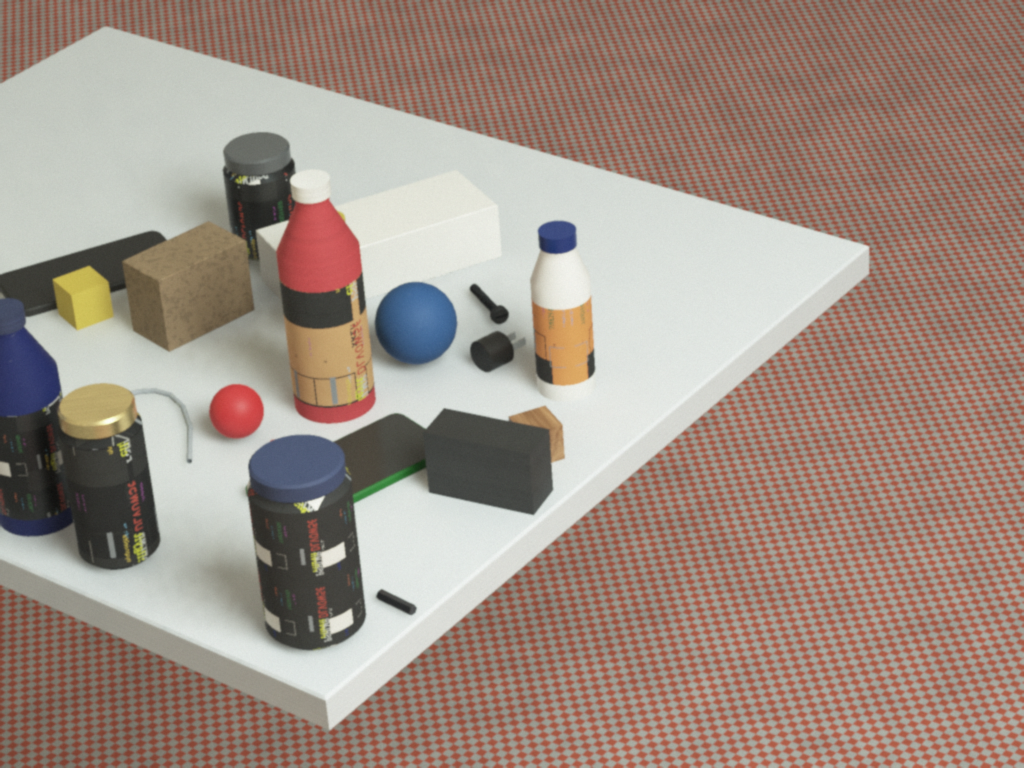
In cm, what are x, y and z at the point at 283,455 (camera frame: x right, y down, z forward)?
(-15.6, 4.9, 196.9)

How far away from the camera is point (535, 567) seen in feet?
10.768

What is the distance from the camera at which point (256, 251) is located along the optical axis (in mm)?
2477

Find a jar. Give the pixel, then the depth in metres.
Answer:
[108, 476], 2.061 metres

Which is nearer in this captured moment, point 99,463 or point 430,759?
point 99,463

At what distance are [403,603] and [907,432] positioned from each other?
5.030 feet

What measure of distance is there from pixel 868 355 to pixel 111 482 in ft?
5.660

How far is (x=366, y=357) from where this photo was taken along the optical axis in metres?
2.251

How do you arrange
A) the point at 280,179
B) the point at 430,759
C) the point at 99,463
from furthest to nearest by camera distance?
the point at 430,759 > the point at 280,179 > the point at 99,463

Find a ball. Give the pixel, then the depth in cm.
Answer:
(236,411), 222.3 cm

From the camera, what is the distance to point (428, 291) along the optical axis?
2.298 metres

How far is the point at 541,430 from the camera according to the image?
2.133 metres

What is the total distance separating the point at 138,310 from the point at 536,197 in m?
0.389

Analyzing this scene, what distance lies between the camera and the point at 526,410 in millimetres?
2259

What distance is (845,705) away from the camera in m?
3.037

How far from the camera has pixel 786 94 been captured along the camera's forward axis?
424.7cm

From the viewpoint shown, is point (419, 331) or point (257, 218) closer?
point (419, 331)

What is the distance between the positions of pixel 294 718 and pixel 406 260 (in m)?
0.815

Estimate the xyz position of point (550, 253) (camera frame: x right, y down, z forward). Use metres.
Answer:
(0.030, -0.100, 2.205)
